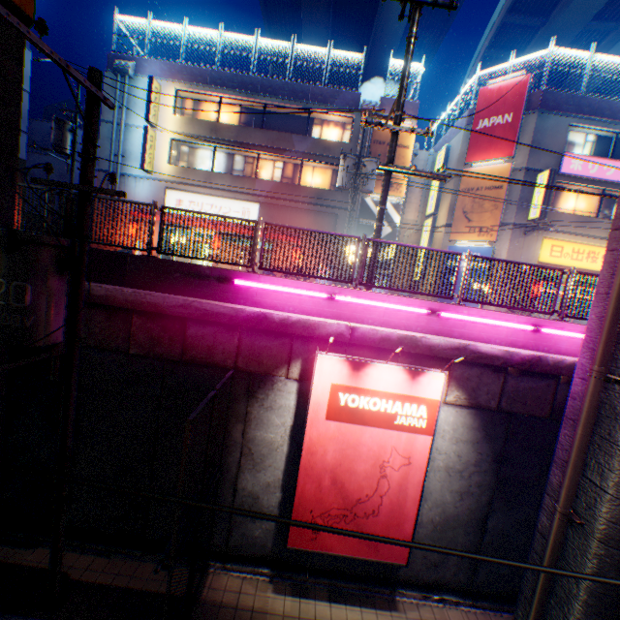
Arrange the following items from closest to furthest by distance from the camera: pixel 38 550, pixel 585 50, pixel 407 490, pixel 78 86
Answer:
pixel 407 490 → pixel 38 550 → pixel 78 86 → pixel 585 50

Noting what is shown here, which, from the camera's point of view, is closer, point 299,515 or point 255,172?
point 299,515

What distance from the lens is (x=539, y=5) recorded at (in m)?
24.2

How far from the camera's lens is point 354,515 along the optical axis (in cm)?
666

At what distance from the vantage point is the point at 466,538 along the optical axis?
7.41m

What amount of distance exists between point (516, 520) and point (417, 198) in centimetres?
2090

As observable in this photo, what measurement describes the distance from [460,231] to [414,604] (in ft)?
58.6

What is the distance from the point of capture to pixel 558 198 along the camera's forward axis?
1764 centimetres

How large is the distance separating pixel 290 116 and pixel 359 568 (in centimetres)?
2296

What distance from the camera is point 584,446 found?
17.1 feet

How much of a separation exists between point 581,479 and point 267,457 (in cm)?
607

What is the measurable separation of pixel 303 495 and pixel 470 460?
394cm

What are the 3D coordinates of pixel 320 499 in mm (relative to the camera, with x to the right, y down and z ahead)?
(217, 4047, 6625)

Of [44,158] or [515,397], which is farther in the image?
[44,158]

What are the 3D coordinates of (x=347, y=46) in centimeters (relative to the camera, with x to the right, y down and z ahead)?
(395, -2787, 3284)

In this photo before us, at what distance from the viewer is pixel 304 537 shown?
6.72m

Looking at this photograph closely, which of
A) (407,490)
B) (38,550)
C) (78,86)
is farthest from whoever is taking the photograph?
(78,86)

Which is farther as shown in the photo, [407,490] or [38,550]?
[38,550]

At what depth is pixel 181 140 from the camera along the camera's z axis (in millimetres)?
19688

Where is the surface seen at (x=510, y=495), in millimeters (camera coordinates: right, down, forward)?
(4716, 4374, 7309)

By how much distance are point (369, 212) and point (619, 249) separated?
15.5m

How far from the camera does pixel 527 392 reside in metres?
6.99

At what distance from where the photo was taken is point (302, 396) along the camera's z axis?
7.09 metres
